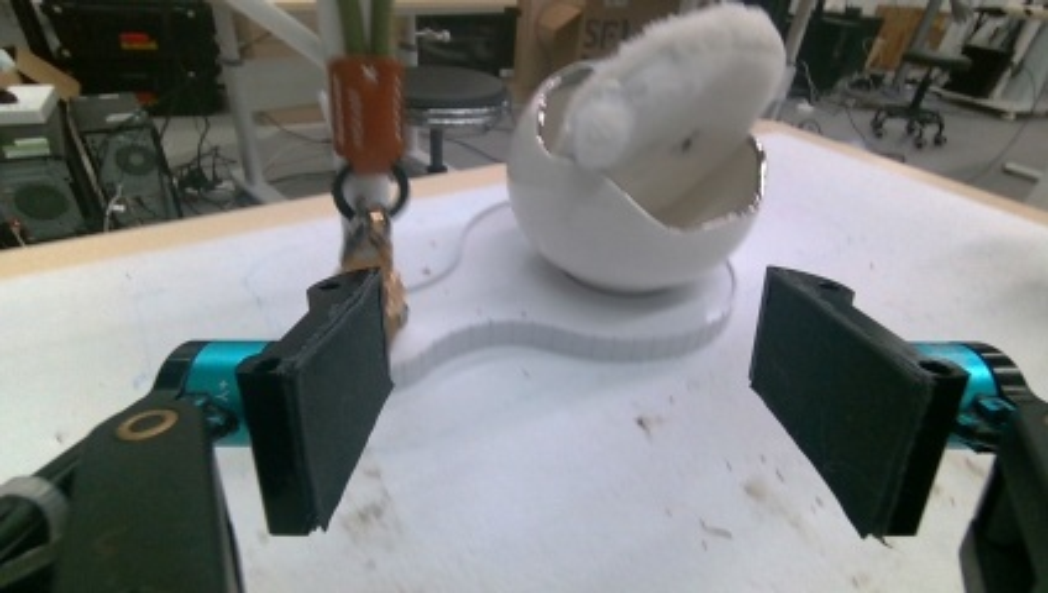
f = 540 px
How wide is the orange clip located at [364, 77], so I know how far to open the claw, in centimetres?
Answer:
2.3 centimetres
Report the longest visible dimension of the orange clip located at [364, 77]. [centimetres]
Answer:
4.0 centimetres
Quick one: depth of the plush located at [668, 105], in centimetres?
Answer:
22.0 centimetres
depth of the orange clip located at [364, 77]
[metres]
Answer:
0.174 metres
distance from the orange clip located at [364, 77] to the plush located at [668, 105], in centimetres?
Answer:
12.1 centimetres
